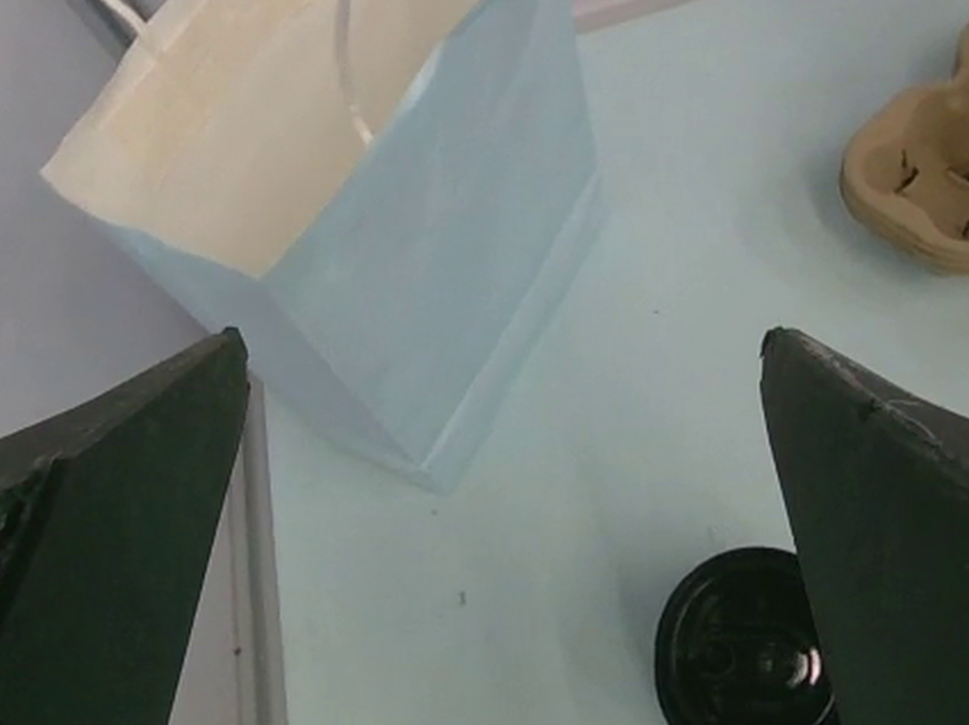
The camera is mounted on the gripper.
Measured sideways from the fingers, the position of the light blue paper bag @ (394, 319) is 1.8 in to the left.
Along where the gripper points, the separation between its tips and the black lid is 0.5 in.
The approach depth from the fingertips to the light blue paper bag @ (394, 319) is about 5.3 in.
